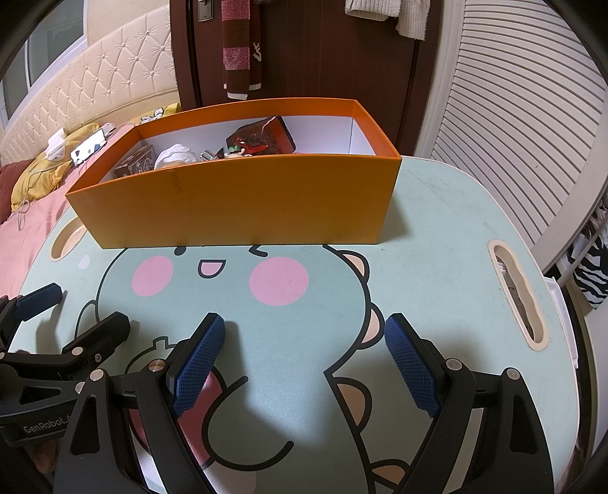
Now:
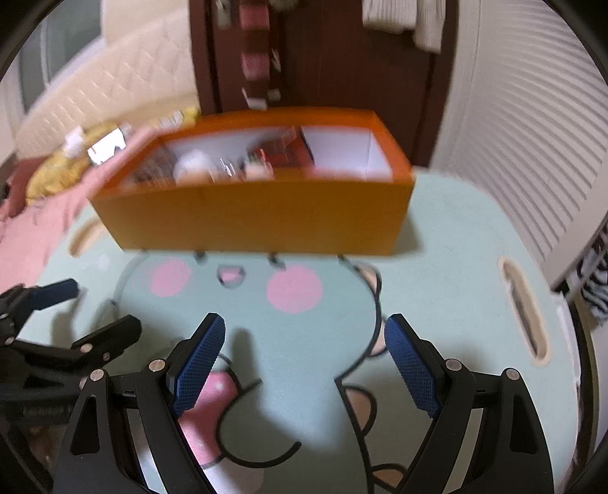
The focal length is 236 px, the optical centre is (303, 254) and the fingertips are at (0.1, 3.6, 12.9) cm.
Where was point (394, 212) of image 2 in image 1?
[379, 196]
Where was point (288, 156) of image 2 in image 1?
[268, 144]
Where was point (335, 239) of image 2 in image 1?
[319, 226]
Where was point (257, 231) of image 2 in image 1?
[237, 221]
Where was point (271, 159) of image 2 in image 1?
[251, 148]
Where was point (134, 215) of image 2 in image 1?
[110, 210]
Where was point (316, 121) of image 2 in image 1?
[297, 109]
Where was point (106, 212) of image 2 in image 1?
[83, 208]
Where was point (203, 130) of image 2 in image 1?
[181, 120]
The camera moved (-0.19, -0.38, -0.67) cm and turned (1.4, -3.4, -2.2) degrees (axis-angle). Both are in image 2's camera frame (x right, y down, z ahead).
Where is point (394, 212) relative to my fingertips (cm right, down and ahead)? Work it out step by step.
Same point in image 1: (379, 196)
Lens distortion: small
Without the rotation = (379, 196) rotated by (-1.4, 3.4, 2.2) degrees = (396, 204)
Parallax in y = 204 - 212 = -8 px, too small to triangulate
Depth ≈ 13.3 cm
Right of the camera ≈ 5.5 cm
Down from the camera ≈ -2.5 cm
Offset = (right, down, depth) - fingertips = (5.5, -2.5, 13.3) - (0.1, 3.6, 12.9) = (5.4, -6.1, 0.4) cm
Would closing now pinch that exact spot? no
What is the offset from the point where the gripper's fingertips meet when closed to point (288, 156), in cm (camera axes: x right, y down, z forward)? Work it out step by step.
Same point in image 1: (268, 144)
Lens distortion: small
Without the rotation = (268, 144) rotated by (-1.4, 3.4, 2.2) degrees = (287, 151)
Parallax in y = 151 - 156 = -5 px, too small to triangulate
Depth ≈ 20.8 cm
Right of the camera ≈ -1.4 cm
Down from the camera ≈ -9.2 cm
Offset = (right, down, depth) - fingertips = (-1.4, -9.2, 20.8) - (0.1, 3.6, 12.9) = (-1.5, -12.8, 7.9) cm
Would closing now pinch that exact spot? no
